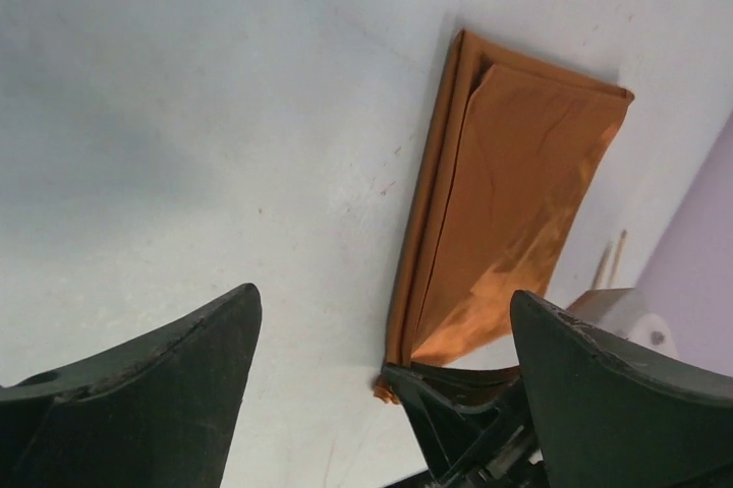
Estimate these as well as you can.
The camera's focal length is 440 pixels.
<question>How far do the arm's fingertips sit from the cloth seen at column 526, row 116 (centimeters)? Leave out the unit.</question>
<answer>19.3</answer>
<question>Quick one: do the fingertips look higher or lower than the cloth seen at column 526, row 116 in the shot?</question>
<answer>lower</answer>
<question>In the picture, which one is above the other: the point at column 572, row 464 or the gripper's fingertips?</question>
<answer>the gripper's fingertips</answer>
